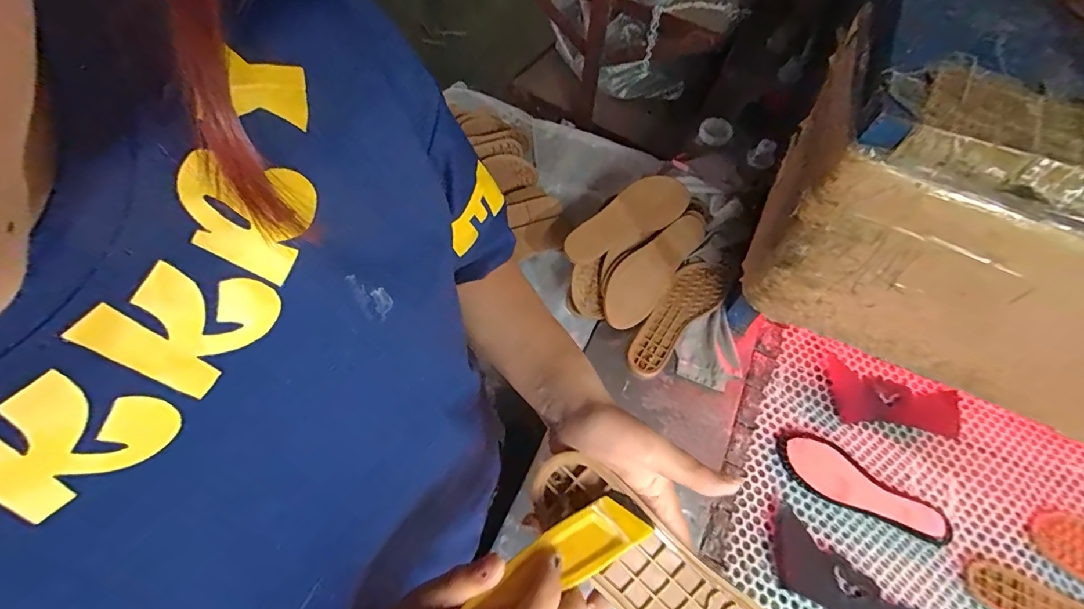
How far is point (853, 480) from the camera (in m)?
0.630
